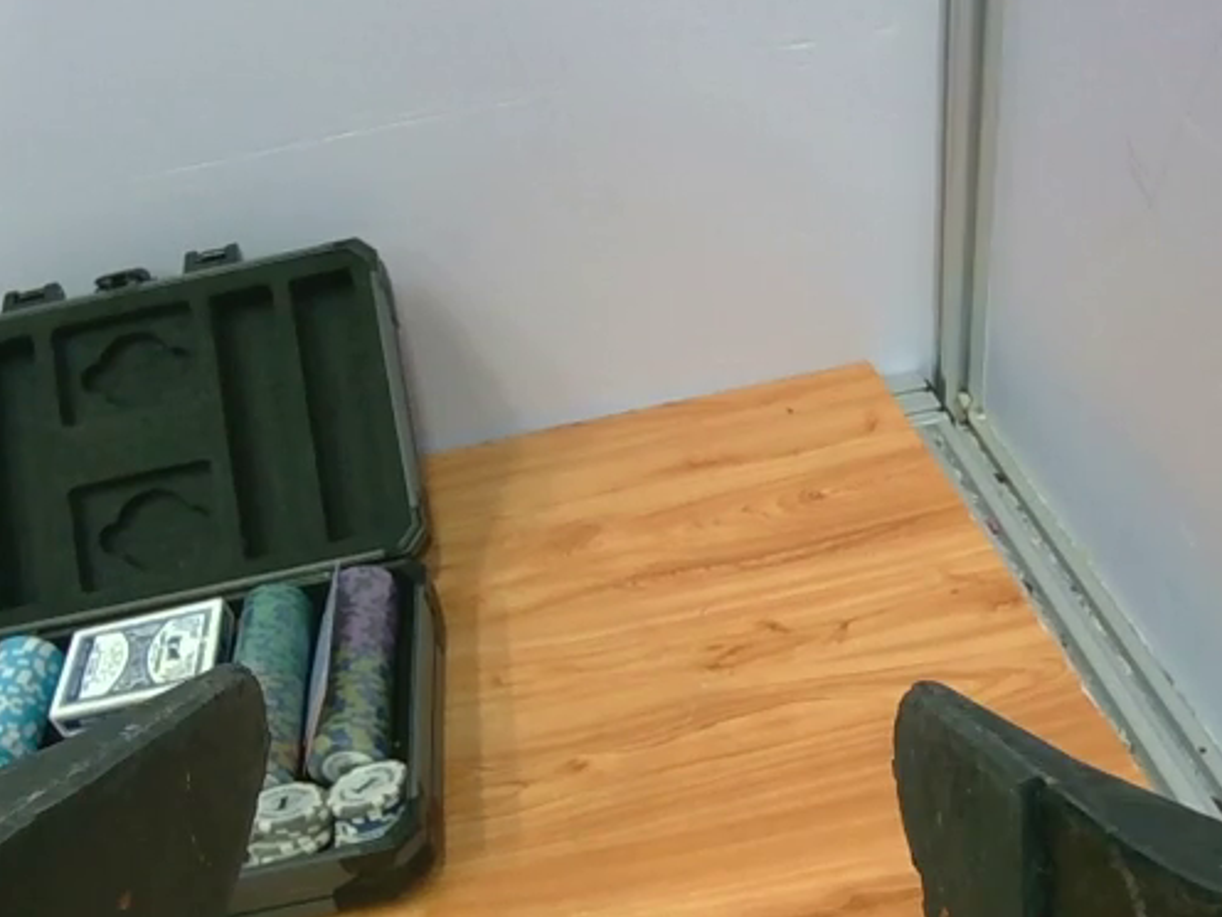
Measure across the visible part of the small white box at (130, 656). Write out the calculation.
Physical span ≈ 10.0 cm
Edge pixels: (56, 691), (227, 613)
Span in the image = sqrt((227 - 56)^2 + (691 - 613)^2) = 188 px
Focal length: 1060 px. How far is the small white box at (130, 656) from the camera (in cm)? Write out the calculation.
Depth = focal length * physical span / span in the image = 1060 * 10.0 / 188 = 56.4 cm
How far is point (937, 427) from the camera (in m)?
0.773
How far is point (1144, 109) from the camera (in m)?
0.501
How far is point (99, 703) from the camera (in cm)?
56.9
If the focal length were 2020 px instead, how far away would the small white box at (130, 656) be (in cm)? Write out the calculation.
Depth = focal length * physical span / span in the image = 2020 * 10.0 / 188 = 107.4 cm
